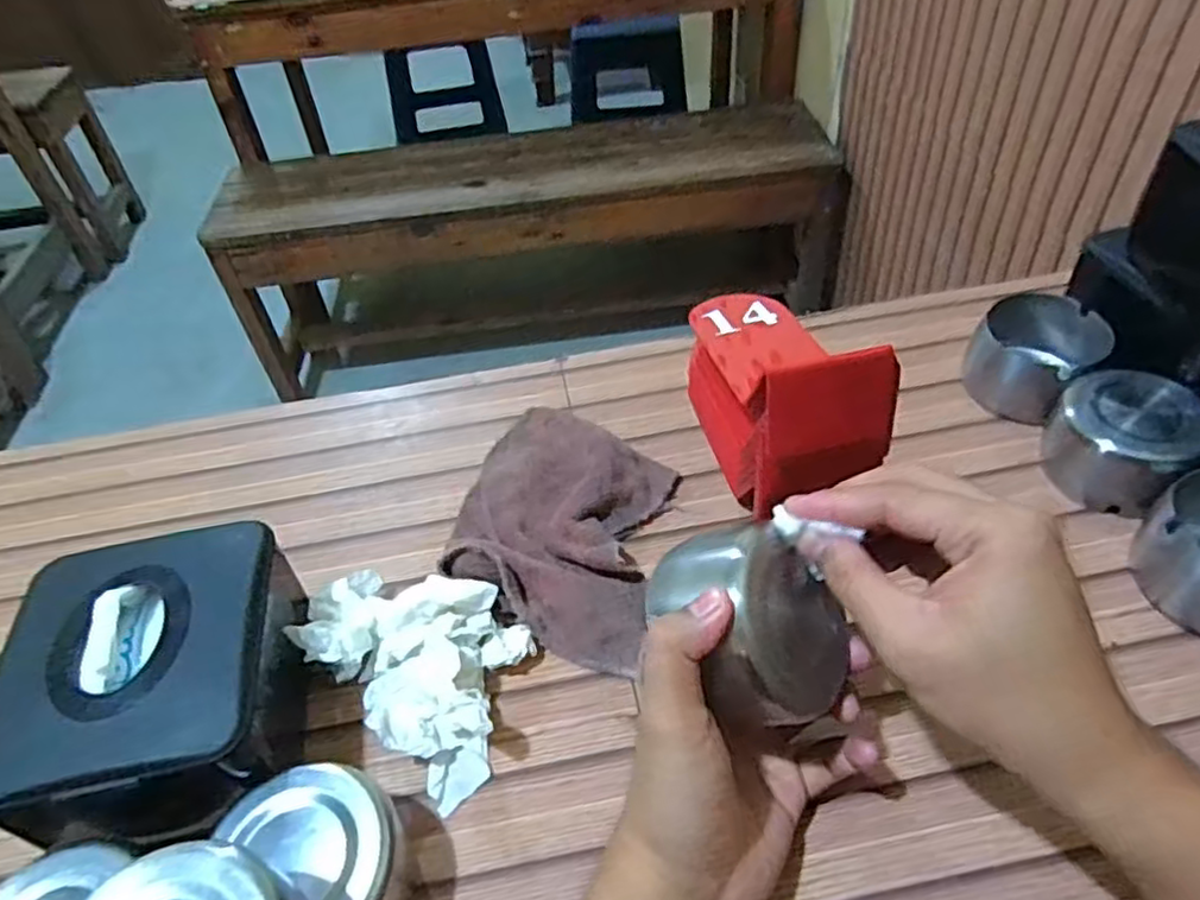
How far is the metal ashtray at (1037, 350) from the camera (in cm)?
52.9
